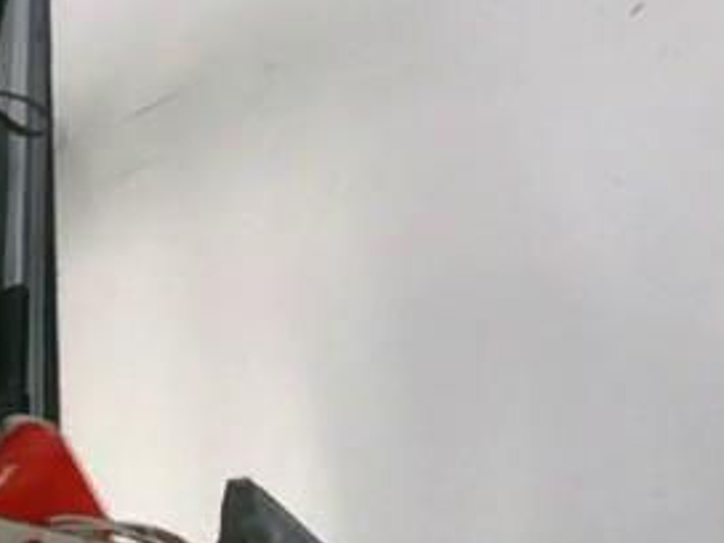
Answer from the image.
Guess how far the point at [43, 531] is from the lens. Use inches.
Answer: The point at [43, 531] sits about 6.8 inches away.
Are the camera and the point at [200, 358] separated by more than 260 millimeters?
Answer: Yes
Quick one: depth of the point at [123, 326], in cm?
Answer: Around 50.1 centimeters.
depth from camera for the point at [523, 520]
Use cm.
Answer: About 38.0 centimeters from the camera.
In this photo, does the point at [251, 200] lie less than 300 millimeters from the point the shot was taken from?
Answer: No
